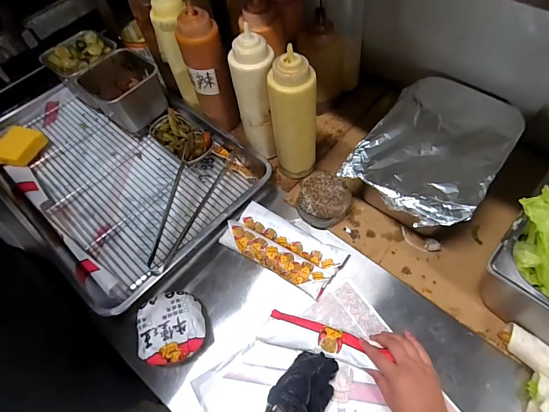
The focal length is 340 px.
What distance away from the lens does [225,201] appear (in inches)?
26.46

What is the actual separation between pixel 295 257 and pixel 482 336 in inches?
12.55

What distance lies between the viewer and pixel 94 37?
79.8 centimetres

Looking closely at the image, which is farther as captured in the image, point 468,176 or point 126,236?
point 126,236

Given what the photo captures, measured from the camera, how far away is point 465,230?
1.958 feet

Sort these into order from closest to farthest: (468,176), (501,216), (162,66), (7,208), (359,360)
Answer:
(359,360)
(468,176)
(501,216)
(7,208)
(162,66)

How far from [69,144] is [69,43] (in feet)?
0.769

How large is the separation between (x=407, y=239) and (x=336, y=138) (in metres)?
0.268

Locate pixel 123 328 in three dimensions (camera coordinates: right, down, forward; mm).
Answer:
(-235, 192, 544)

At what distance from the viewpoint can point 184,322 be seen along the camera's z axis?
508mm

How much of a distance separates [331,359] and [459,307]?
225mm

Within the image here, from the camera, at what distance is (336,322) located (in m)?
0.537

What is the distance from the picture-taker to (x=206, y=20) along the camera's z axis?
0.584 metres

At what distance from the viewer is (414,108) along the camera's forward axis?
61.4cm

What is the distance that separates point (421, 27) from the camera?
682 mm

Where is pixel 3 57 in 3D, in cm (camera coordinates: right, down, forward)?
(-61.9, -34.1, 81.4)

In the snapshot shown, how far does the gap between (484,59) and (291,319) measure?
0.617 m

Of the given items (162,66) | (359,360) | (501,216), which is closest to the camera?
(359,360)

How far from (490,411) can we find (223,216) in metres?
0.505

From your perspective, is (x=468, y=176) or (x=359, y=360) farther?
(x=468, y=176)

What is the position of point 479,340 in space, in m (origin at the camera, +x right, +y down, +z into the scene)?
(0.318, 0.209, 0.499)

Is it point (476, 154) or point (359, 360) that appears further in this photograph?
point (476, 154)

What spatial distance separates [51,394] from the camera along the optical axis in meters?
0.543
